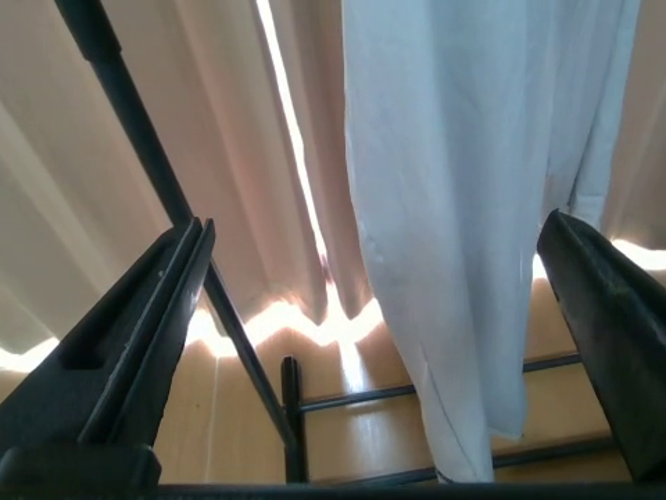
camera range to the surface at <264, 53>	23.9 in
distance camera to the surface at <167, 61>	25.3 in
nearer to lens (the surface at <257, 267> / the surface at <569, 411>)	the surface at <569, 411>
